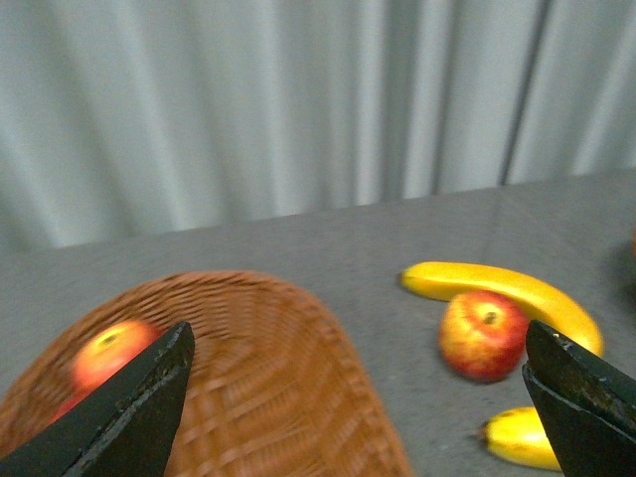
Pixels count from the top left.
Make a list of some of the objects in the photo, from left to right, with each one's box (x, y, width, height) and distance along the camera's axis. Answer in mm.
brown wooden bowl: [0, 271, 413, 206]; 323 mm
gray curtain: [0, 0, 636, 253]; 495 mm
red apple: [72, 320, 89, 73]; 278 mm
yellow banana: [401, 261, 202, 95]; 370 mm
red apple: [438, 290, 92, 92]; 308 mm

